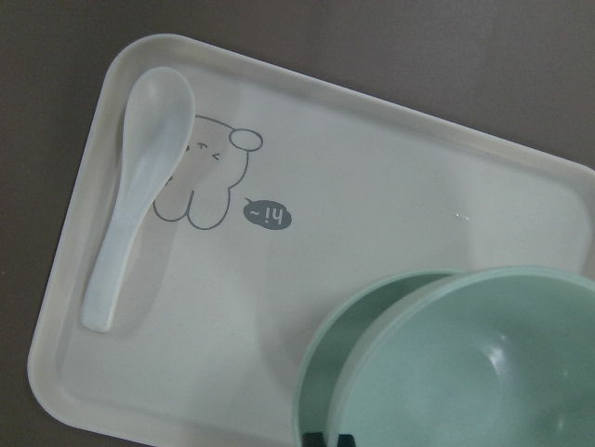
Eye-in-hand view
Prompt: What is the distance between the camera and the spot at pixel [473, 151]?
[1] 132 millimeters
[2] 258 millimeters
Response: 2

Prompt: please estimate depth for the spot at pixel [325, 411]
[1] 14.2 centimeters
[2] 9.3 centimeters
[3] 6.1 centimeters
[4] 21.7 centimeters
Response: 4

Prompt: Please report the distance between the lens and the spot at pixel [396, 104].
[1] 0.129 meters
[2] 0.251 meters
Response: 2

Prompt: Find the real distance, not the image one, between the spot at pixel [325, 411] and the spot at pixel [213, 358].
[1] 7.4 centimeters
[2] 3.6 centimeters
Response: 1

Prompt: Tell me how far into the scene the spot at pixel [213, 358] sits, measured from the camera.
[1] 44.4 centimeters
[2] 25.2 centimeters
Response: 2

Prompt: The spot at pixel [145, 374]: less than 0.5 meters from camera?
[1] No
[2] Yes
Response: 2

